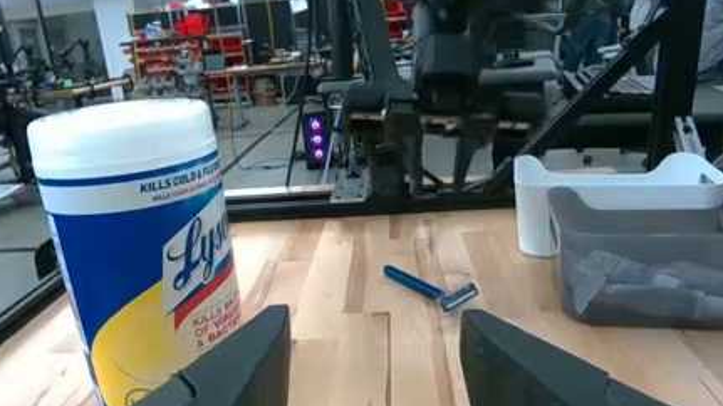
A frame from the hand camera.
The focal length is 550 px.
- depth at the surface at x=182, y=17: 363.9 cm
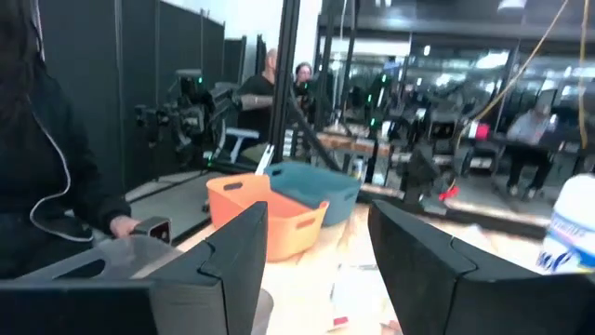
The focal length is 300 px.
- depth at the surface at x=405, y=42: 385.5 cm
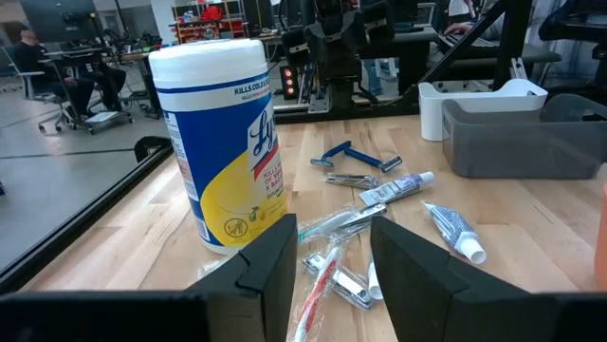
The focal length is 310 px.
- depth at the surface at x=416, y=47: 71.3 cm
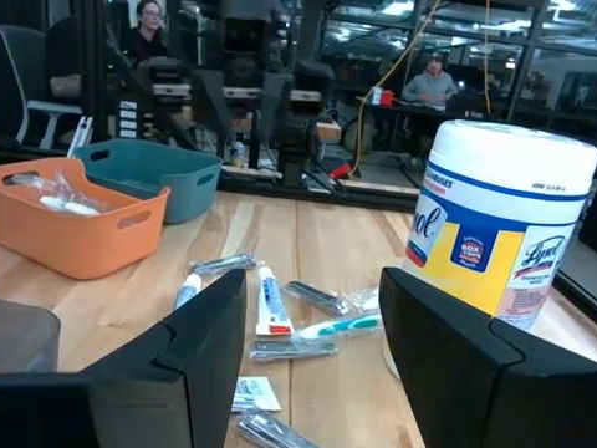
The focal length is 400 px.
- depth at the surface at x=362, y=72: 411.1 cm
